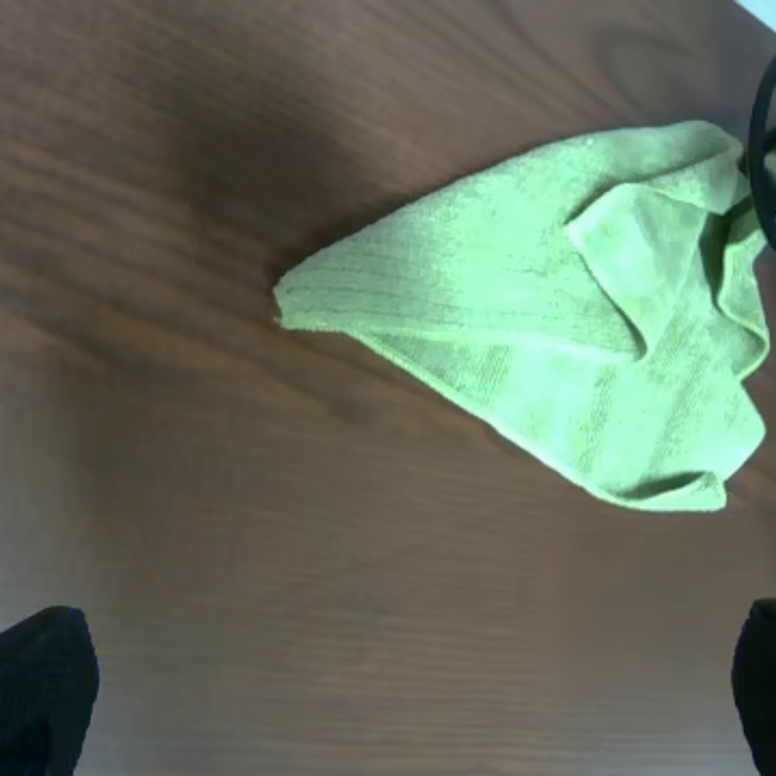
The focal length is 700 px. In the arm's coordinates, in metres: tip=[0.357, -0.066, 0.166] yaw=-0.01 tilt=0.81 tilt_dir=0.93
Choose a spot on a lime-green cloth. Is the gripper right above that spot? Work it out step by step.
Lime-green cloth: at (548, 287)
Spot straight below the gripper: (130, 556)
Gap right in the image ≈ 0.184 m
Gap up in the image ≈ 0.125 m
Image right, in the arm's axes = (cos(yaw), sin(yaw)) = (cos(-0.01), sin(-0.01)) = (1.000, -0.010)
Image up, in the arm's axes = (-sin(yaw), cos(yaw)) = (0.010, 1.000)
Move = gap right × image right + gap up × image up = 0.184 × (1.000, -0.010) + 0.125 × (0.010, 1.000) = (0.185, 0.123) m
Goal = tip + move = (0.357, -0.066) + (0.185, 0.123) = (0.542, 0.057) m
Length of the move = √(0.185² + 0.123²) = 0.222 m
Lined up (within 0.02 m)? 0.222 ≥ 0.02, so no
